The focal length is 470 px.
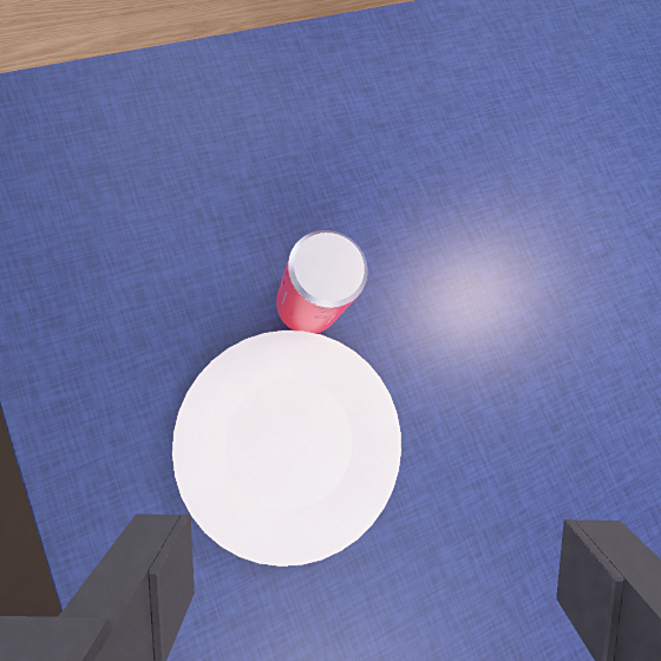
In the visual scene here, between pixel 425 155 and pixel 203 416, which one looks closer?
pixel 203 416

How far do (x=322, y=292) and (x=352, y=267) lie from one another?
0.033 metres

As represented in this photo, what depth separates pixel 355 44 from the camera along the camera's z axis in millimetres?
578

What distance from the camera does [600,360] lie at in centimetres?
55.6

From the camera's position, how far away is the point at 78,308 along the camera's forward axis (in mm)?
455

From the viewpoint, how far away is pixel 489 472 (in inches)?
19.77

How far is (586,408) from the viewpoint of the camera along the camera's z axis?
540 millimetres

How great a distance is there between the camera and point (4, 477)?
0.833 metres

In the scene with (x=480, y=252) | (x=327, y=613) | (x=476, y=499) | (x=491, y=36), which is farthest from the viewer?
(x=491, y=36)

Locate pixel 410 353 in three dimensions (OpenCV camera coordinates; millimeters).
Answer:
(86, 25, 512)

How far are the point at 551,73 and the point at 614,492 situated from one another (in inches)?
20.92

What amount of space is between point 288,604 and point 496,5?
2.501 feet

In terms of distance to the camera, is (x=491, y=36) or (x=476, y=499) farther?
(x=491, y=36)

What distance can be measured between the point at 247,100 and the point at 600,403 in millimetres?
529

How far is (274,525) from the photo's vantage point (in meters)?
0.441

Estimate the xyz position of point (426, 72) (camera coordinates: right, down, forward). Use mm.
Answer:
(120, -321, 590)

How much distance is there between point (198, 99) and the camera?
523 millimetres
